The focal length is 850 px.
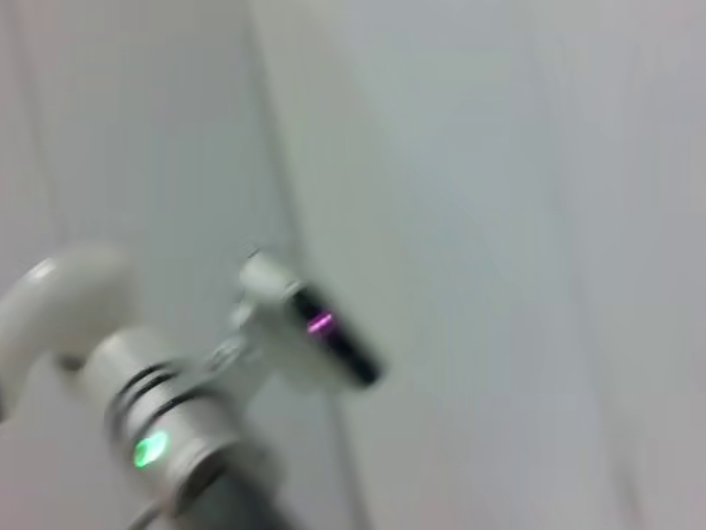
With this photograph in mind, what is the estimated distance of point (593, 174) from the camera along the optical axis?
2.166 ft

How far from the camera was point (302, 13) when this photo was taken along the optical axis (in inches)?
45.34

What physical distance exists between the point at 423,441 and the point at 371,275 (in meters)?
0.23

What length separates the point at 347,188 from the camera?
45.01 inches

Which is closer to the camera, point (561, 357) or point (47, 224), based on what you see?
point (561, 357)

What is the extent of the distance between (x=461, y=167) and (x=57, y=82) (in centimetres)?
78.3

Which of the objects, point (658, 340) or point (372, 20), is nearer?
point (658, 340)

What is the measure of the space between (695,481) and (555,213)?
9.23 inches

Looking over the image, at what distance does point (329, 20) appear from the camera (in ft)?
3.52

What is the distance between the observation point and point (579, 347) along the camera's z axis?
28.94 inches

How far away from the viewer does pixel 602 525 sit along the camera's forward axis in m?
0.77

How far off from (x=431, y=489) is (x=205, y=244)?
0.55 meters

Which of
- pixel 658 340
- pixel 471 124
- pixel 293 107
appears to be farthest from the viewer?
pixel 293 107

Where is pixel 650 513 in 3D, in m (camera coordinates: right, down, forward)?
(0.241, 0.202, 0.698)

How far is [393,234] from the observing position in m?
1.04

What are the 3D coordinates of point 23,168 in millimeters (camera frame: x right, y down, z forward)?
(-517, -151, 1343)

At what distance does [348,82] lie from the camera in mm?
1062

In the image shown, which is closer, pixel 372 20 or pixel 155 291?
pixel 372 20

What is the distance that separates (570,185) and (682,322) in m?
0.15

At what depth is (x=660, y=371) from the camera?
643 millimetres

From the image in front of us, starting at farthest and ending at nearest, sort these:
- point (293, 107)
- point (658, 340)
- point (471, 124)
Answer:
point (293, 107), point (471, 124), point (658, 340)

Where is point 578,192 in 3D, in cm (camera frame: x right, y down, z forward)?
(17.9, -5.8, 68.5)

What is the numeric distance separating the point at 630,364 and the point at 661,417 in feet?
0.15
